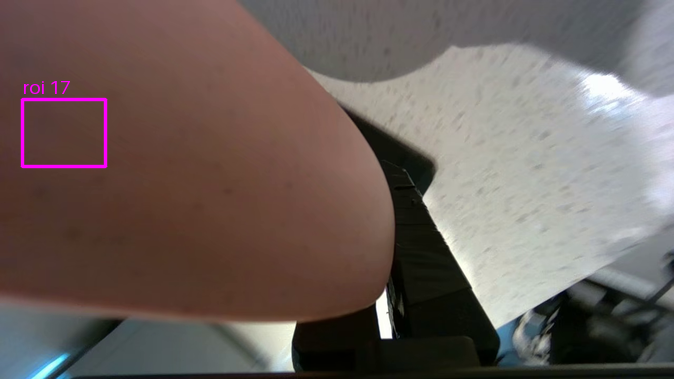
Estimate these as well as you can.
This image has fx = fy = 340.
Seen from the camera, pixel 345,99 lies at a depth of 0.21 m.
